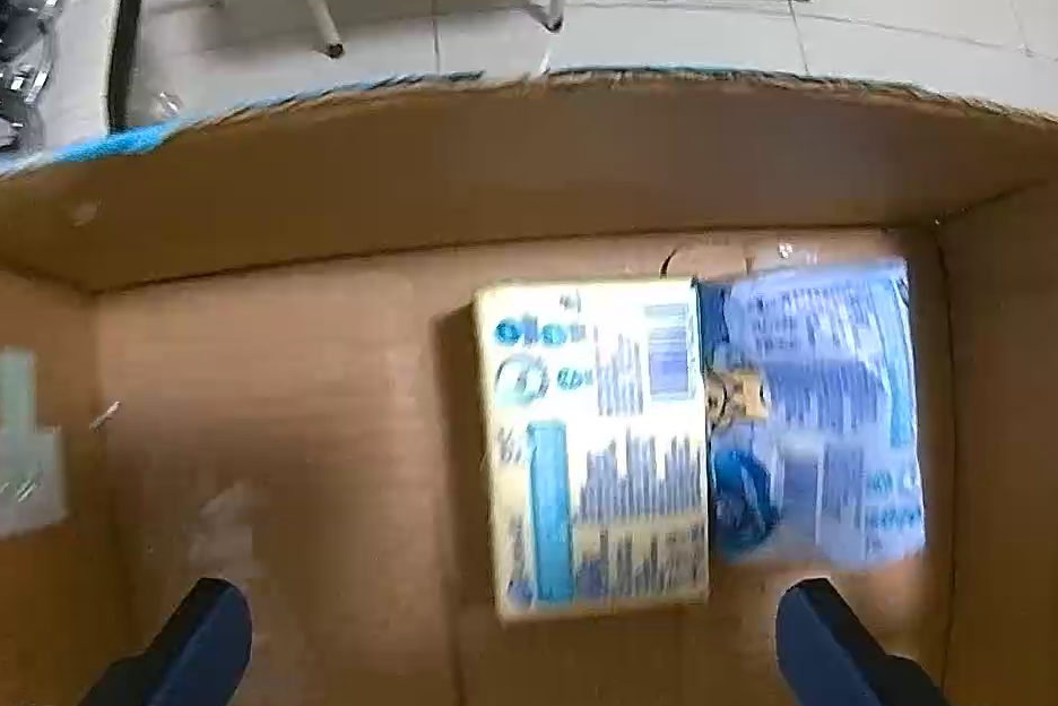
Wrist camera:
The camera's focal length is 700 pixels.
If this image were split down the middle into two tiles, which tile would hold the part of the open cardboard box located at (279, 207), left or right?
left
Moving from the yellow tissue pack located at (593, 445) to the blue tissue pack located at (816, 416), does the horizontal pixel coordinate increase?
yes
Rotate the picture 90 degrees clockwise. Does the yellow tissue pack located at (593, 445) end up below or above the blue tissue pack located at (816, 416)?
above
